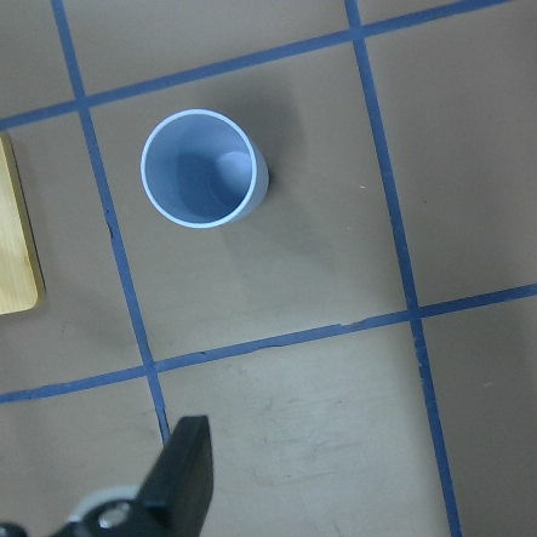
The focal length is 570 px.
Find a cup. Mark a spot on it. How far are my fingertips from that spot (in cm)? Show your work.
Where the fingertips would meet: at (380, 426), depth ≈ 15.9 cm
Cup: at (204, 172), depth ≈ 46.9 cm
Forward = object depth - fingertip depth = 46.9 - 15.9 = 31.0 cm
Right of the fingertips ≈ -12.3 cm
Down from the fingertips ≈ -13.5 cm
Straight-line distance = √(forward² + right² + down²) = √(31.0² + (-12.3)² + (-13.5)²) = 36.0 cm
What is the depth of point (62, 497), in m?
0.523
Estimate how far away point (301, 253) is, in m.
0.480
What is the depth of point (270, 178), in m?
0.474
